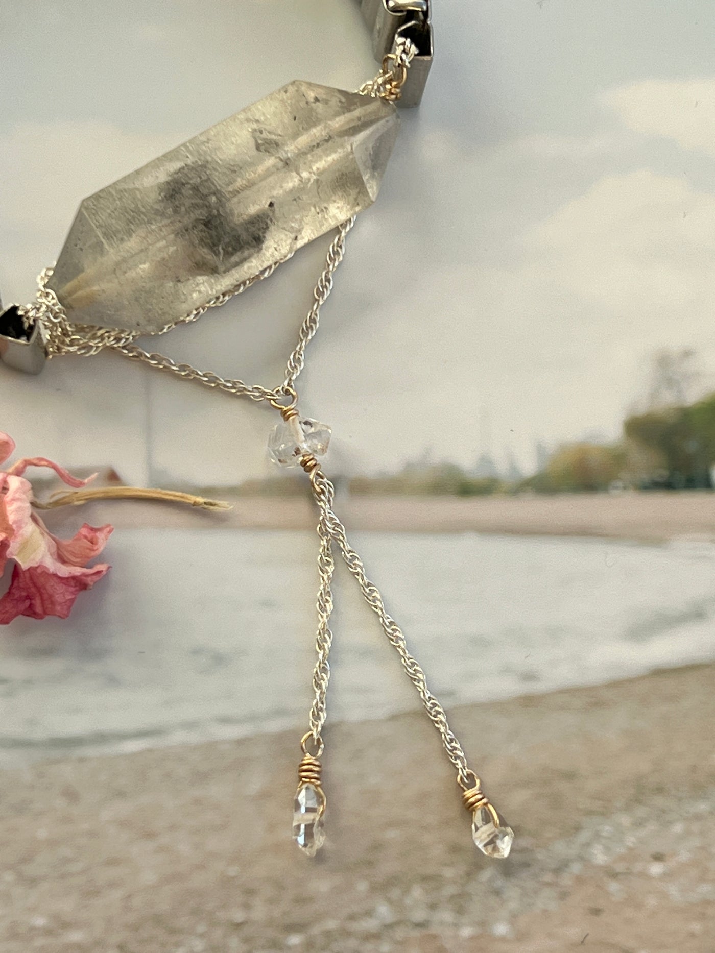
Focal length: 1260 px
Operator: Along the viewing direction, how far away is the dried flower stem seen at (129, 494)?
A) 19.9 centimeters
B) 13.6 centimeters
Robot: B) 13.6 centimeters
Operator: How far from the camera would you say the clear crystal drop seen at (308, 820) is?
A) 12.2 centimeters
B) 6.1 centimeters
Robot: A) 12.2 centimeters
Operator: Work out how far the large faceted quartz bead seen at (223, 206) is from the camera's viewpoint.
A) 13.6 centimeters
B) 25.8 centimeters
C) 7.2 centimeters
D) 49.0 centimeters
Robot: A) 13.6 centimeters
